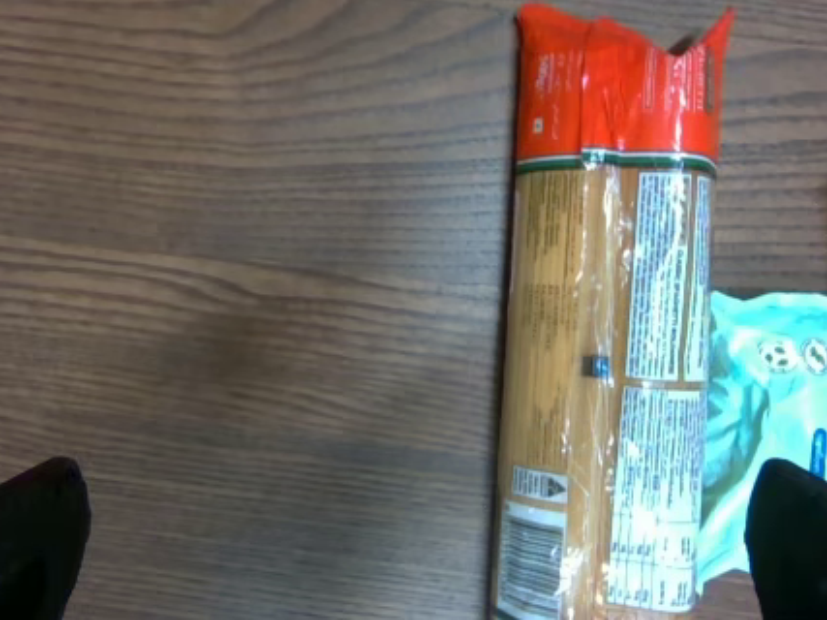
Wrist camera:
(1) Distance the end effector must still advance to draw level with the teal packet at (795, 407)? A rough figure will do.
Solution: about 12 cm
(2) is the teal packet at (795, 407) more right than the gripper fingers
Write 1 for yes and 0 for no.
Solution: 1
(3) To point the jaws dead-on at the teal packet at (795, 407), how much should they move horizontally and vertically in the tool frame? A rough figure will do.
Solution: right by 15 cm, then down by 8 cm
